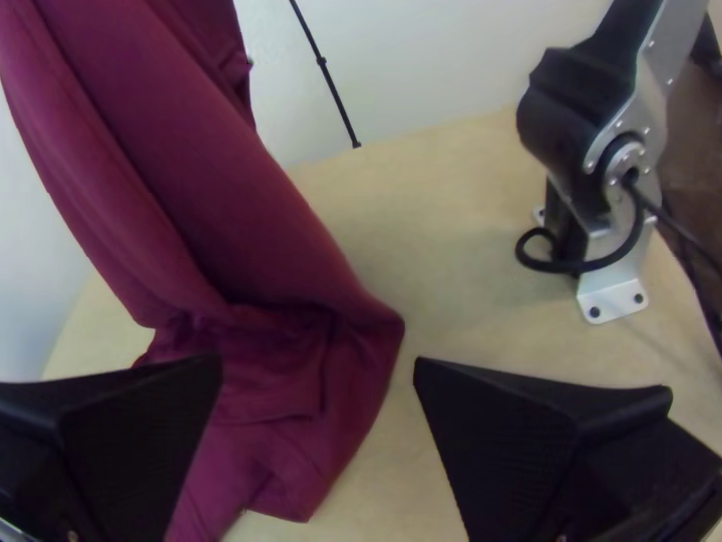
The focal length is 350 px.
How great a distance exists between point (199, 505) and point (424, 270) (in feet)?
0.769

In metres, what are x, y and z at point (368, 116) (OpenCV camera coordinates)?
(0.048, -0.686, 1.442)

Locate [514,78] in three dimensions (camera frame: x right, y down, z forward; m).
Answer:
(0.715, -0.848, 1.268)

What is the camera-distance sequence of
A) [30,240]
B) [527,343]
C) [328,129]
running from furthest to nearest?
[328,129], [30,240], [527,343]

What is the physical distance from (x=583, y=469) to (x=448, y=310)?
0.639 feet

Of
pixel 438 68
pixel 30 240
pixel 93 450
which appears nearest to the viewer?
pixel 93 450

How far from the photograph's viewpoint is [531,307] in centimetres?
21.1

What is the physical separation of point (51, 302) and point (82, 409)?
712 mm

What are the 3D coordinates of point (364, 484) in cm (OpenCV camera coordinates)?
(0.5, 12.0, 17.0)

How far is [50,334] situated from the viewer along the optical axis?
45.8cm

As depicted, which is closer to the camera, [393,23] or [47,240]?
[47,240]

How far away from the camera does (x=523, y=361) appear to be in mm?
189

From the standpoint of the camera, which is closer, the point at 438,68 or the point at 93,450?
the point at 93,450

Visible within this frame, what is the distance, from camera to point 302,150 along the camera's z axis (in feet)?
5.755

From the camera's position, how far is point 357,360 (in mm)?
222

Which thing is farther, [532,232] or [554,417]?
[532,232]

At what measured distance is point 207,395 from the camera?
0.297ft

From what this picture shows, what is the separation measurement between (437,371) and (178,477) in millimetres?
77

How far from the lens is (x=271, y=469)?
18.5 cm

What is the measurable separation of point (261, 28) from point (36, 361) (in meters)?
1.533

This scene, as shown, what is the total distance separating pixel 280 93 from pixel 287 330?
5.244 ft

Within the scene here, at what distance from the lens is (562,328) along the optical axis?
0.193 m

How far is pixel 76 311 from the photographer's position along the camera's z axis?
1.375 ft
